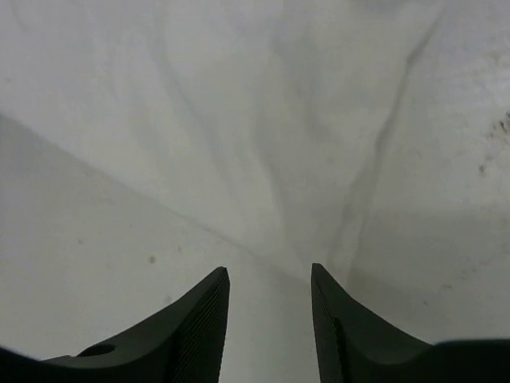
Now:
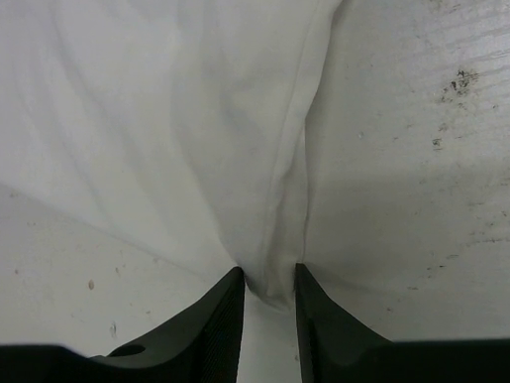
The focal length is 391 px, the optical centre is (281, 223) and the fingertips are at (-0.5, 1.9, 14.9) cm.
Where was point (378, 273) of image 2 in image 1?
[418, 272]
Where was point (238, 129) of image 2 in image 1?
[313, 139]
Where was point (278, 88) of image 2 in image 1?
[357, 112]
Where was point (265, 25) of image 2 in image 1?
[349, 58]
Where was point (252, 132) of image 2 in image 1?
[326, 143]
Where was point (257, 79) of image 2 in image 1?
[337, 101]
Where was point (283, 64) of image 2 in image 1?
[363, 94]
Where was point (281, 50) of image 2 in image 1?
[363, 83]
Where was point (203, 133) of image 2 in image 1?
[285, 142]
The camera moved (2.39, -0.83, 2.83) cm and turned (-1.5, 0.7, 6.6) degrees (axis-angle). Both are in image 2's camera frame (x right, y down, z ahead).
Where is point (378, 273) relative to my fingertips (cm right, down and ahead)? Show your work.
In image 1: (418, 272)
Lens distortion: small
Corrected for the turn = (418, 272) rotated by (1.5, -0.7, -6.6) degrees = (416, 246)
Parallax in x = 416 - 378 = 38 px
Pixels from centre = 416 - 281 = 135 px
Depth = (focal length * move right - pixels from centre * move ahead) / parallax = (391 * 2.39 - 135 * 2.83) / 38 = (934.49 - 382.05) / 38 = 552.44 / 38 = 14.5 cm
Right of the camera = (x - centre x) * depth / focal length = (378 - 281) * 14.5 / 391 = 3.6 cm
Down from the camera = (y - centre y) * depth / focal length = (273 - 223) * 14.5 / 391 = 1.9 cm
From the fingertips = (right, down, depth) - fingertips = (3.6, 1.9, 14.5) - (-0.5, 1.9, 14.9) = (4.1, 0.0, -0.4) cm
Between the fingers? maybe
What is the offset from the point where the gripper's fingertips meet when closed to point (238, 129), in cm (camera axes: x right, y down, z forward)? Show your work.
In image 1: (313, 139)
Lens distortion: small
Corrected for the turn = (313, 139) rotated by (1.5, -0.7, -6.6) degrees = (298, 125)
Parallax in x = 298 - 238 = 60 px
Pixels from centre = 298 - 281 = 17 px
Depth = (focal length * move right - pixels from centre * move ahead) / parallax = (391 * 2.39 - 17 * 2.83) / 60 = (934.49 - 48.11) / 60 = 886.38 / 60 = 14.8 cm
Right of the camera = (x - centre x) * depth / focal length = (238 - 281) * 14.8 / 391 = -1.6 cm
Down from the camera = (y - centre y) * depth / focal length = (129 - 223) * 14.8 / 391 = -3.6 cm
From the fingertips = (right, down, depth) - fingertips = (-1.6, -3.6, 14.8) - (-0.5, 1.9, 14.9) = (-1.1, -5.5, -0.1) cm
Between the fingers? no
